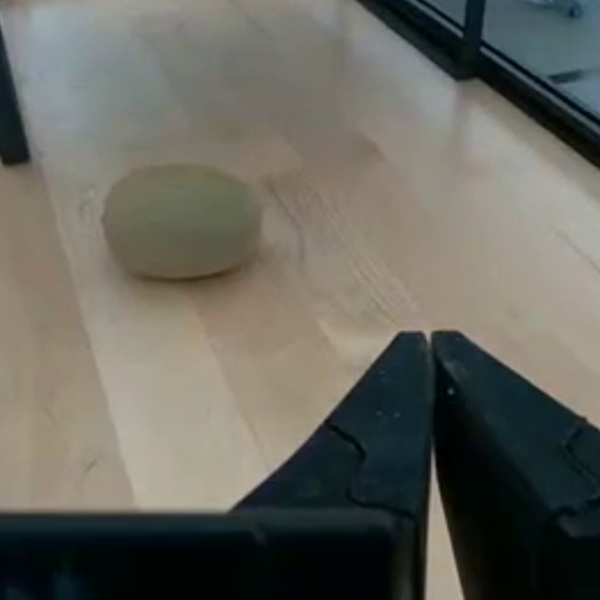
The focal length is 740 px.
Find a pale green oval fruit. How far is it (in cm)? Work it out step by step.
Location: (183, 211)
Edges: (103, 222), (261, 222)
Apparent size = 261 − 103 = 158 px
True size ≈ 7.0 cm
Distance = focal length × true size ÷ apparent size = 740 × 7.0 ÷ 158 = 32.8 cm
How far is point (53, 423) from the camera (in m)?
0.277
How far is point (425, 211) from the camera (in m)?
0.397
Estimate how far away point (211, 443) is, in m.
0.273
